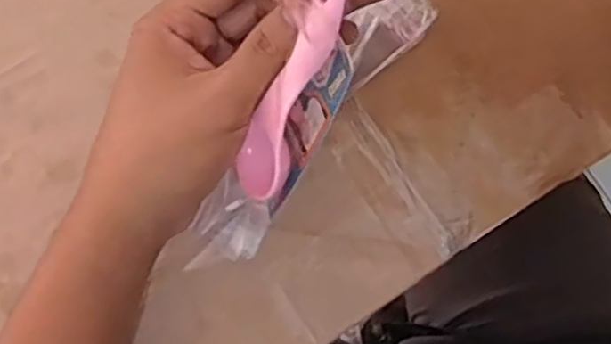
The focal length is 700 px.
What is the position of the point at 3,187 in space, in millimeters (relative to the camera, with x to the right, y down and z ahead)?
(-163, 7, 378)

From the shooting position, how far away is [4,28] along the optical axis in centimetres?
39.5

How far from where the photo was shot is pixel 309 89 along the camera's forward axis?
1.004ft

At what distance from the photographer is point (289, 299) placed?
0.374 meters

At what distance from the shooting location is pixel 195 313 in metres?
0.374

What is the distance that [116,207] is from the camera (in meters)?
0.299

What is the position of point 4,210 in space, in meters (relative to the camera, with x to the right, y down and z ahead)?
(-0.161, 0.020, 0.376)

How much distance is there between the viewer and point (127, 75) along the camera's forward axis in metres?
0.308

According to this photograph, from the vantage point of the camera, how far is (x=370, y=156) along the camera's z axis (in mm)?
386

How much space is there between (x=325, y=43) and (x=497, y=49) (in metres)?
0.170

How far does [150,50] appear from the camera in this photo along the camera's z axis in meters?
0.306

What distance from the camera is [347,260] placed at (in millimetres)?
380

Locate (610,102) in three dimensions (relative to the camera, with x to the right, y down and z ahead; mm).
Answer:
(172, -41, 398)
